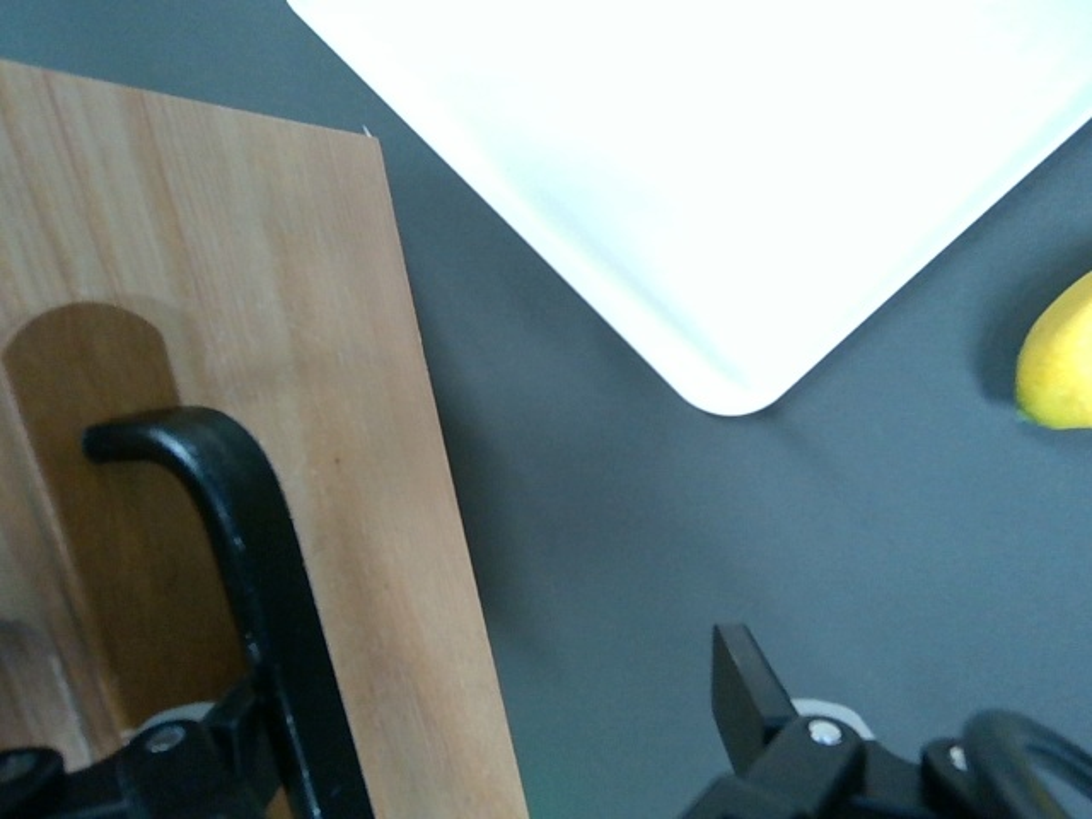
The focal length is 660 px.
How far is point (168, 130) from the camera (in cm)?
14.8
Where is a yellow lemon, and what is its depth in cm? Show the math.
Pixel: (1055, 354)
Opposite edges: (1053, 302), (1053, 427)
Size in pixels = 427 - 302 = 125 px
Actual size: about 5.0 cm
Depth = focal length * actual size / size in pixels = 660 * 5.0 / 125 = 26.4 cm
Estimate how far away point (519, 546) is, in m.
0.427
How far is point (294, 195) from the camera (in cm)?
18.2
